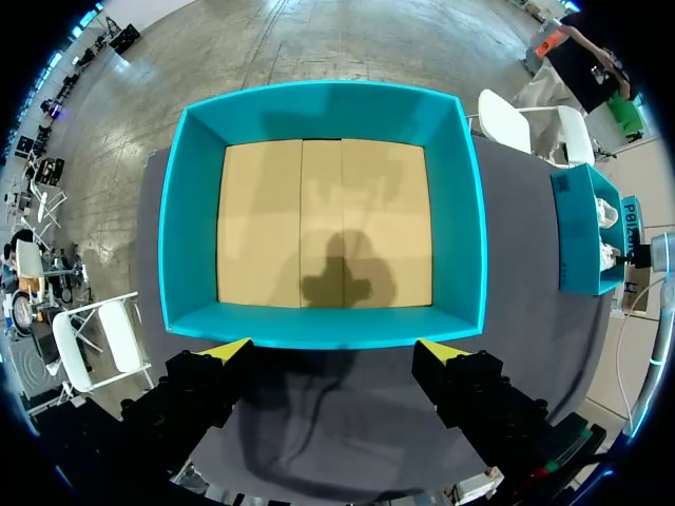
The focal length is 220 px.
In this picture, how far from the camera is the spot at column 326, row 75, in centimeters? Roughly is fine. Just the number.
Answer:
114
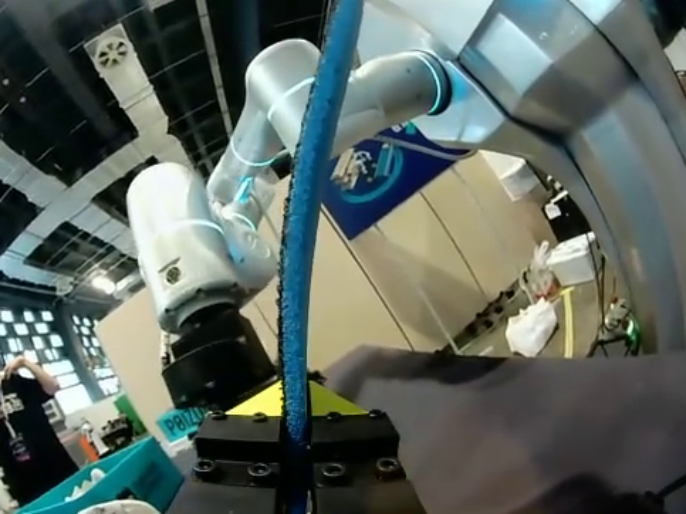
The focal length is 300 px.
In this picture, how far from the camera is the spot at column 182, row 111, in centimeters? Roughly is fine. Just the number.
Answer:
442
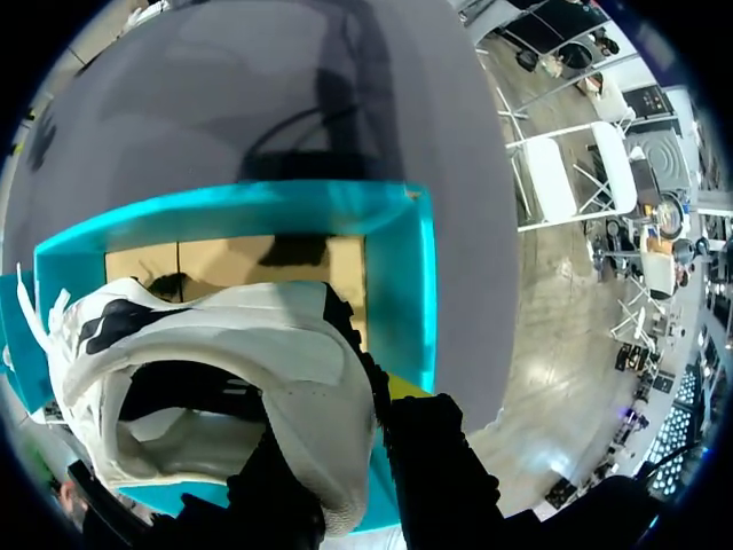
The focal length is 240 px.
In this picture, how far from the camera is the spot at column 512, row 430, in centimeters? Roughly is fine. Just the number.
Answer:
145
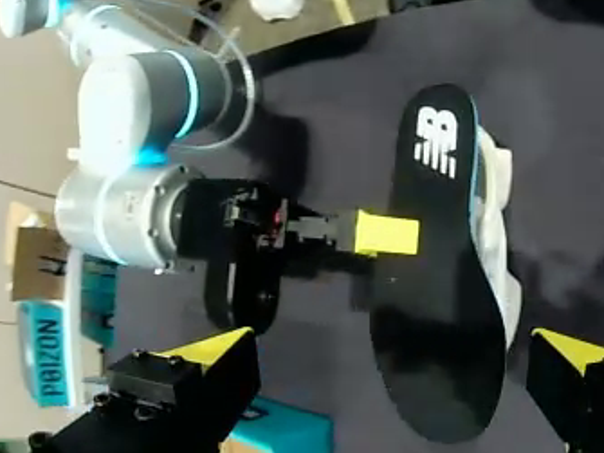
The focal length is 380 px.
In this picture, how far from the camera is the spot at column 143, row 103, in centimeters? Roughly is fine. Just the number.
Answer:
32
